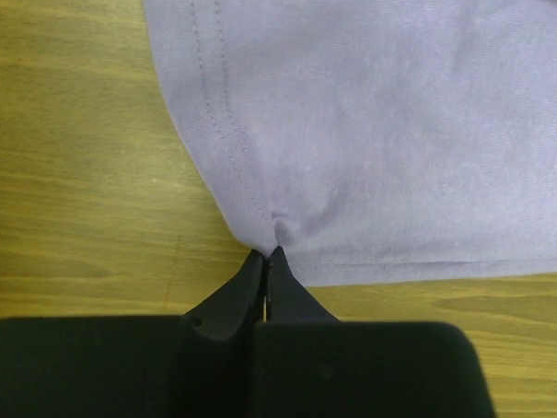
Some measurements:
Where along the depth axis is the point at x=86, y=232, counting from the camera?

Roughly 14.7 centimetres

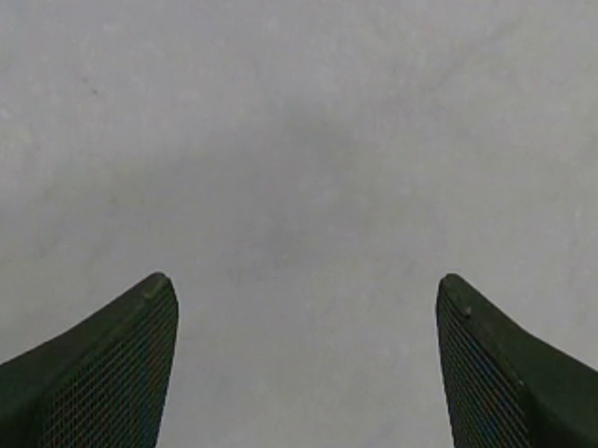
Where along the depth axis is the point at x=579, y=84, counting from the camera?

Roughly 28.2 centimetres

